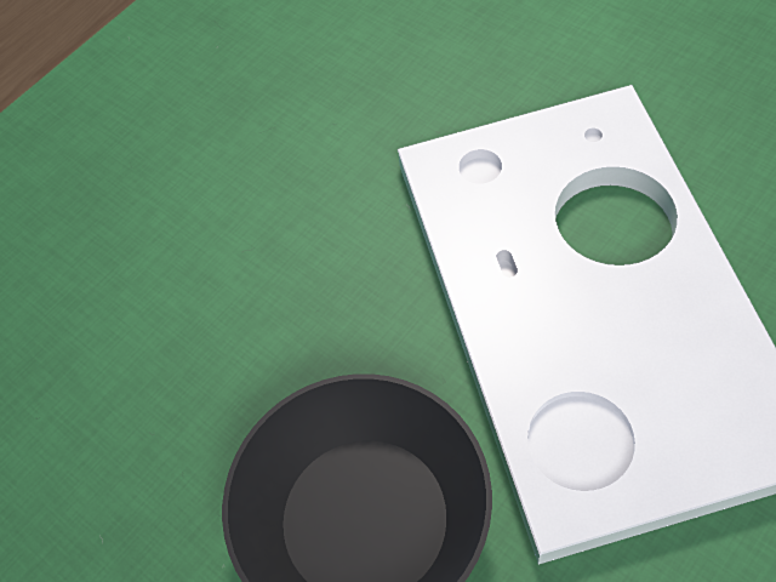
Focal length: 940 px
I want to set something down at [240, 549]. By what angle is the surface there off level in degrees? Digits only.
63
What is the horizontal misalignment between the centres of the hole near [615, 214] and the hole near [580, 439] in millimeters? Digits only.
88
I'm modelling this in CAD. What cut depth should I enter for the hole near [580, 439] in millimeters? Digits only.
4
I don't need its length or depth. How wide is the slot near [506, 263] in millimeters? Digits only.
6
